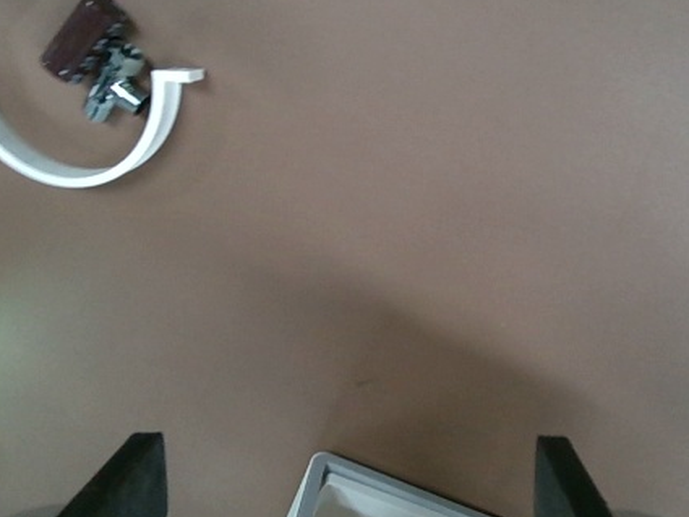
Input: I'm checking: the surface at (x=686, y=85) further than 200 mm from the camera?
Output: Yep.
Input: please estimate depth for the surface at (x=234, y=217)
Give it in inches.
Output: Around 19 in.
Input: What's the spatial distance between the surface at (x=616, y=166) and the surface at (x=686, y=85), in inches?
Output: Around 3 in.
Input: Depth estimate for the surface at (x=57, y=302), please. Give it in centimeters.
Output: Around 54 cm.
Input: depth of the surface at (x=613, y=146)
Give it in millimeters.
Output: Around 408 mm.
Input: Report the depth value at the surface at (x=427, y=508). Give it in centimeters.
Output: Around 53 cm.
